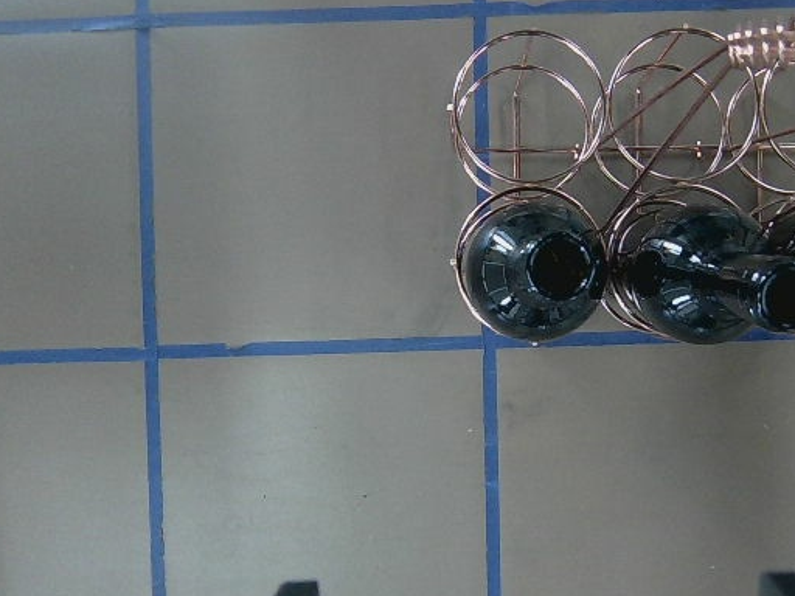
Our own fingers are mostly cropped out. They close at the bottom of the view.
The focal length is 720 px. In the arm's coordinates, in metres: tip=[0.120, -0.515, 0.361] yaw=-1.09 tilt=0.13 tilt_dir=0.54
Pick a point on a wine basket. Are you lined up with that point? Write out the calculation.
Wine basket: at (519, 103)
Spot straight below the gripper: (504, 424)
Gap right in the picture ≈ 0.014 m
Gap up in the picture ≈ 0.231 m
Picture right, in the arm's axes = (cos(yaw), sin(yaw)) = (cos(-1.09), sin(-1.09)) = (0.462, -0.887)
Picture up, in the arm's axes = (-sin(yaw), cos(yaw)) = (0.887, 0.462)
Move = gap right × picture right + gap up × picture up = 0.014 × (0.462, -0.887) + 0.231 × (0.887, 0.462) = (0.211, 0.094) m
Goal = tip + move = (0.120, -0.515) + (0.211, 0.094) = (0.331, -0.421) m
Length of the move = √(0.211² + 0.094²) = 0.231 m
Lined up (within 0.02 m)? 0.231 ≥ 0.02, so no
